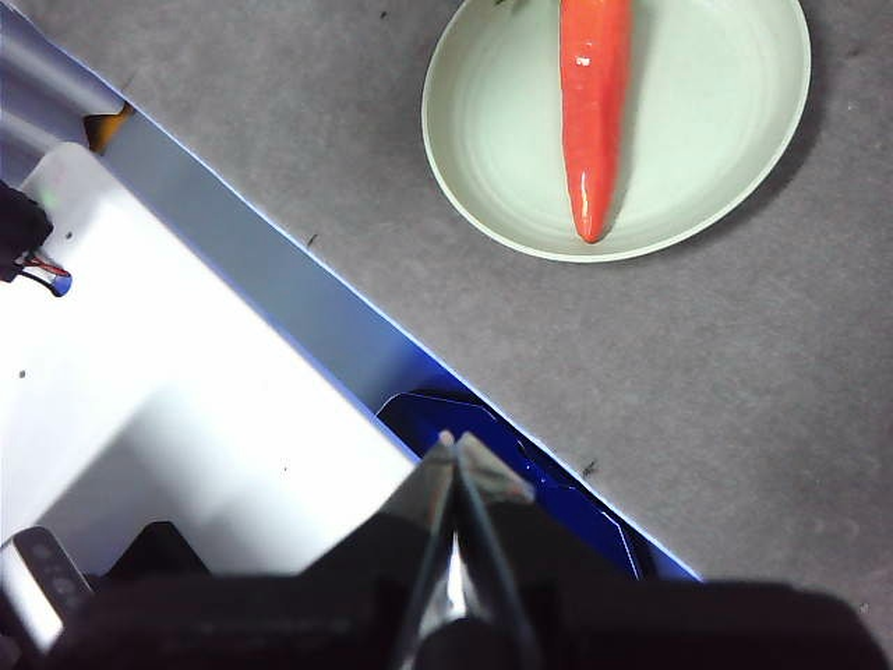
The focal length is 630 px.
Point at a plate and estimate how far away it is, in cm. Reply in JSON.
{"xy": [720, 66], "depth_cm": 33.1}
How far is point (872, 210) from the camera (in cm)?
29.9
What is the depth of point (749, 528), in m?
0.286
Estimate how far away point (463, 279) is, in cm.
35.7
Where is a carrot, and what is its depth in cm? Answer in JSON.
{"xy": [596, 27], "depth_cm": 32.2}
